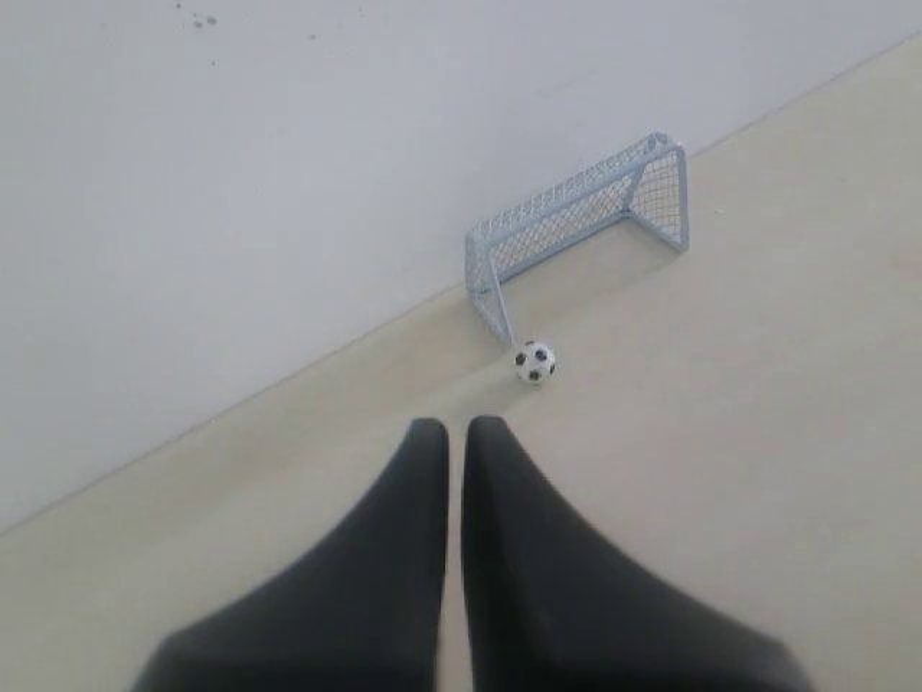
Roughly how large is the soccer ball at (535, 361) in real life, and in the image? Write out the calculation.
True size ≈ 3.7 cm
Edges: (535, 342), (535, 384)
Size in pixels = 384 - 342 = 42 px
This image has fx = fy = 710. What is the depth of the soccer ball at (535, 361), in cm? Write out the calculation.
Depth = focal length × true size / size in pixels = 710 × 3.7 / 42 = 62.5 cm
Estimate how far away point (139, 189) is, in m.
0.537
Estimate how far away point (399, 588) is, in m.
0.065
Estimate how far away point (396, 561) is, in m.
0.071
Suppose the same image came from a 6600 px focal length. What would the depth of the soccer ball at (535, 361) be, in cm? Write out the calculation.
Depth = focal length × true size / size in pixels = 6600 × 3.7 / 42 = 581.4 cm
